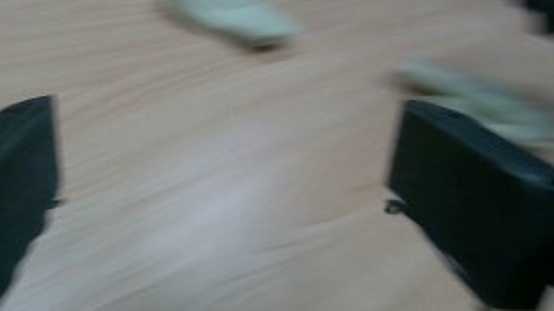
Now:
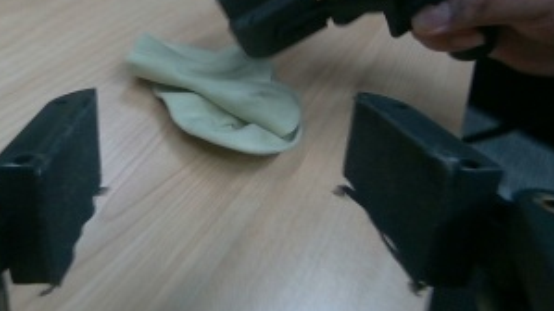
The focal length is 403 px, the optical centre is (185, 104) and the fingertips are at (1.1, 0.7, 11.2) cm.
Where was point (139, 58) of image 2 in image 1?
[419, 68]
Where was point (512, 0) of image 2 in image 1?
out of view
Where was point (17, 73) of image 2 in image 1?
[322, 67]
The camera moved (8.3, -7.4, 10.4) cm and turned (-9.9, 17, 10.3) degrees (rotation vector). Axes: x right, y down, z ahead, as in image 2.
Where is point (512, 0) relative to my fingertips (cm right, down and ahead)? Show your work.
Match in image 1: out of view, so can't triangulate
Depth by eye ≈ 17.2 cm
Right of the camera ≈ 14.2 cm
Down from the camera ≈ -4.5 cm
From the fingertips = (right, down, depth) − fingertips = (14.2, -4.5, 17.2) − (1.1, 0.7, 11.2) = (13.1, -5.2, 6.0) cm
Between the fingers? no
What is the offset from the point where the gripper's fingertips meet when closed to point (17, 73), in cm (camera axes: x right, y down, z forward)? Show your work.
Match in image 1: (322, 67)
Lens distortion: small
Without the rotation = (322, 67) rotated by (9.9, -17, -10.3) degrees = (186, -15)
Disparity in x = 186 − 17 = 169 px
Pixels from centre = 186 − 185 = 1 px
Depth = (focal length × move right − pixels from centre × move ahead) ÷ disparity = (403 × 8.3 − 1 × 10.4) ÷ 169 = (3344.9 − 10.4) ÷ 169 = 3334.5 ÷ 169 = 19.7 cm
Right of the camera = (x − centre x) × depth ÷ focal length = (17 − 185) × 19.7 ÷ 403 = -8.2 cm
Down from the camera = (y − centre y) × depth ÷ focal length = (73 − 104) × 19.7 ÷ 403 = -1.5 cm
From the fingertips = (right, down, depth) − fingertips = (-8.2, -1.5, 19.7) − (1.1, 0.7, 11.2) = (-9.3, -2.2, 8.5) cm
Between the fingers? no
